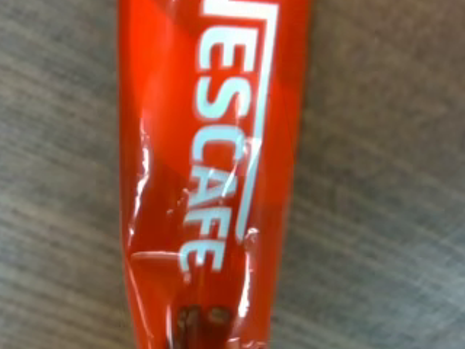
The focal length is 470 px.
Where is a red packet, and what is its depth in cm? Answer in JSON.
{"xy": [212, 31], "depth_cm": 7.0}
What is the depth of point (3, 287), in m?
0.090
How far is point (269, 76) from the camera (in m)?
0.073
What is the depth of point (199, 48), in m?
0.070
